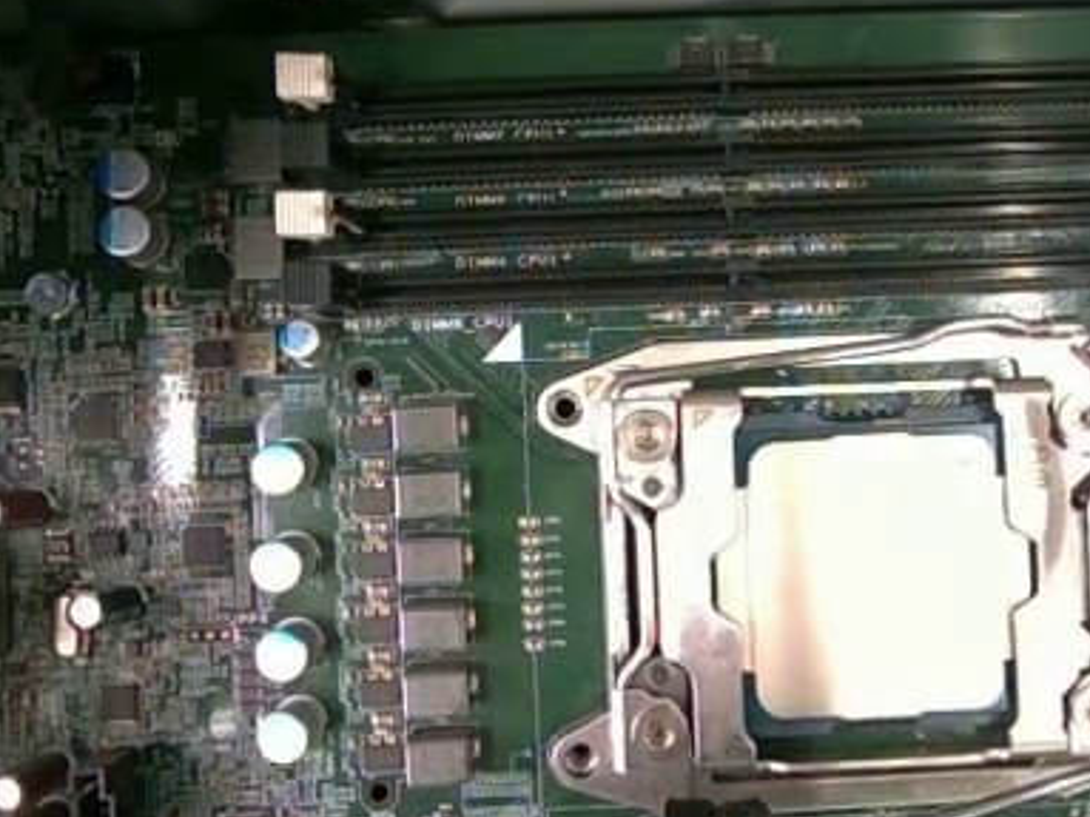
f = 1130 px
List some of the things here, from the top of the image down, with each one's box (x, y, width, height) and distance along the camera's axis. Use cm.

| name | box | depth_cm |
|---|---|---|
| silver cylindrical capacitor | [97, 148, 68, 57] | 17.2 |
| silver cylindrical capacitor | [97, 205, 71, 63] | 17.3 |
| silver cylindrical capacitor | [276, 316, 54, 51] | 17.3 |
| silver cylindrical capacitor | [250, 438, 69, 60] | 17.2 |
| silver cylindrical capacitor | [248, 529, 74, 66] | 17.1 |
| silver cylindrical capacitor | [65, 584, 83, 48] | 16.7 |
| silver cylindrical capacitor | [253, 618, 71, 68] | 17.1 |
| silver cylindrical capacitor | [256, 695, 74, 71] | 17.1 |

